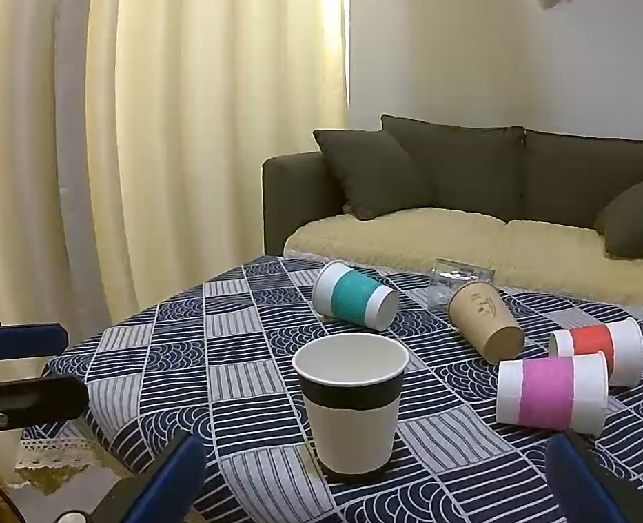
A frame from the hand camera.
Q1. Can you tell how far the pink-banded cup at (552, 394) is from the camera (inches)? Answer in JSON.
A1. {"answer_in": 11.1}

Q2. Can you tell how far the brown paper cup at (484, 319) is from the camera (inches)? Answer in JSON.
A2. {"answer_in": 16.7}

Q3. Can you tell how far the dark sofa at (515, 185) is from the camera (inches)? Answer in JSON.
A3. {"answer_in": 53.6}

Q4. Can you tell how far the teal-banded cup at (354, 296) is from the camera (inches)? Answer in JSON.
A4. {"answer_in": 20.0}

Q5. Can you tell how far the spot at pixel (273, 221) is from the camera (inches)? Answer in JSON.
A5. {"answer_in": 49.2}

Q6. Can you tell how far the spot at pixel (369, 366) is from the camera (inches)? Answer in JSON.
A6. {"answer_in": 10.4}

